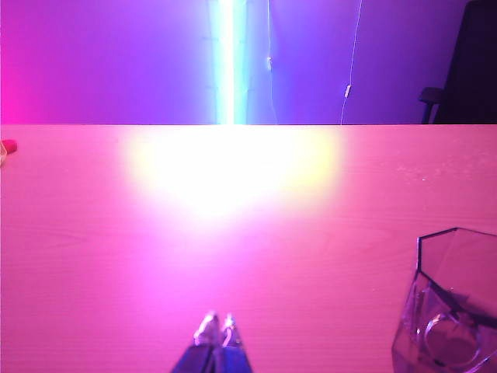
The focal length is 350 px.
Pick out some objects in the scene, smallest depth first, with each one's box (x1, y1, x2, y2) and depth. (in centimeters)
- clear glass cup: [392, 228, 497, 373]; 16.9 cm
- red object: [2, 140, 17, 154]; 57.9 cm
- black office chair: [419, 0, 497, 124]; 155.8 cm

